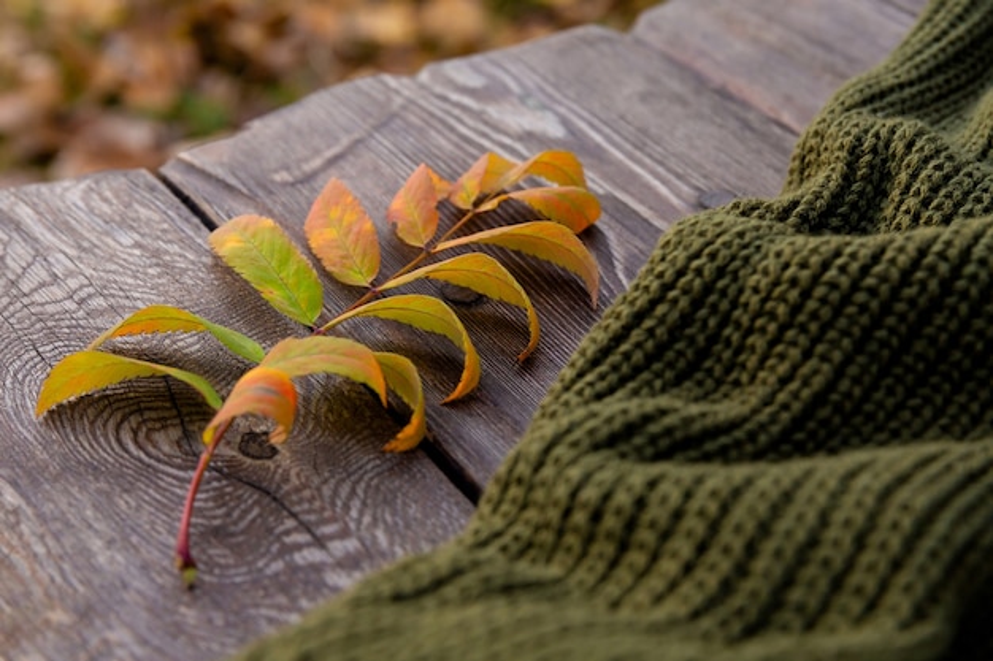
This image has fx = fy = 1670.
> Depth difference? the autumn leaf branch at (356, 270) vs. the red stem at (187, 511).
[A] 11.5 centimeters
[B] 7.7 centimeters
B
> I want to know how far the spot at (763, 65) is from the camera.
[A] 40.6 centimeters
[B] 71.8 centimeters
B
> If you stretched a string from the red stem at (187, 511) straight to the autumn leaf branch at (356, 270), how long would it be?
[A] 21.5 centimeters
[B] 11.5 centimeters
B
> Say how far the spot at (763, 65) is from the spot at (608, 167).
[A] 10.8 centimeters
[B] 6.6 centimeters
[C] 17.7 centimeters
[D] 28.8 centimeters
A
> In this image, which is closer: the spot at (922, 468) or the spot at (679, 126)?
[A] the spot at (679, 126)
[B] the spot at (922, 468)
B
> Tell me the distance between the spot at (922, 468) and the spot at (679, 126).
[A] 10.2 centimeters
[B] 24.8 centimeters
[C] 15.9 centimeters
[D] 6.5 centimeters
B
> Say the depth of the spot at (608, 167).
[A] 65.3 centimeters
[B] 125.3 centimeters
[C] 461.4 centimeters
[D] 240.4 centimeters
A
